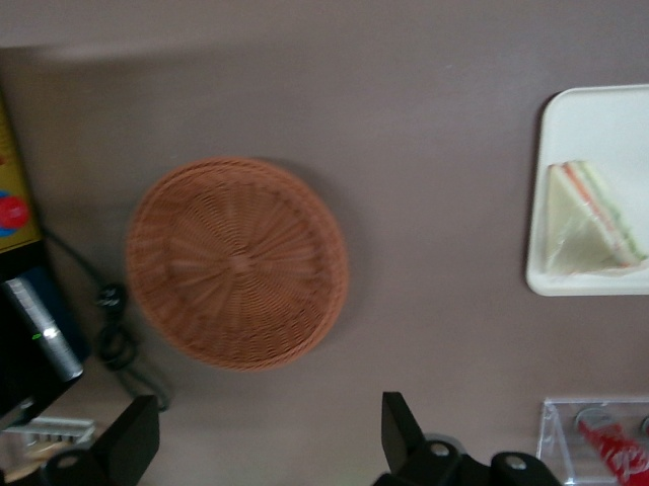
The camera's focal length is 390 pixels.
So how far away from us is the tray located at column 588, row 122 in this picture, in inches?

About 18.7 in.

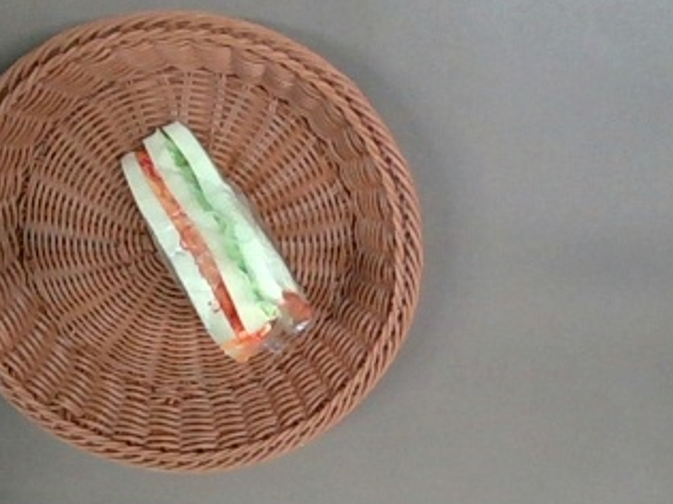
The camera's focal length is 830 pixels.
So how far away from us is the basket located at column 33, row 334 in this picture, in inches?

About 21.0 in.

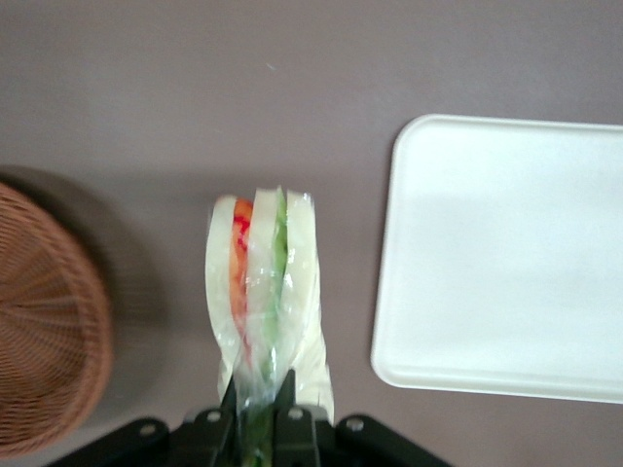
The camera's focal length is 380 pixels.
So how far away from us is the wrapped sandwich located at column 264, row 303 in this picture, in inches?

About 5.5 in.

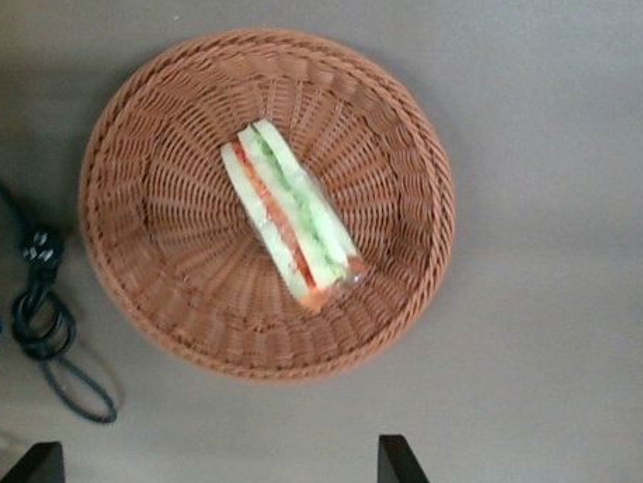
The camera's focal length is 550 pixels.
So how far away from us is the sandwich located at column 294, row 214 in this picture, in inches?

About 14.9 in.

